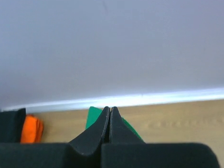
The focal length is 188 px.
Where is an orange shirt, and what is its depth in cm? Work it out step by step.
Pixel: (32, 129)
Edges: (22, 128), (42, 131)
Size in the image = √((42 - 22)² + (131 - 128)²) = 20 px
Physical size ≈ 6.3 cm
Depth = focal length × physical size / size in the image = 188 × 6.3 / 20 = 59.2 cm
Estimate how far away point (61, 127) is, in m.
0.620
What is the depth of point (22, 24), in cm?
35.2
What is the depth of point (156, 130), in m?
0.508
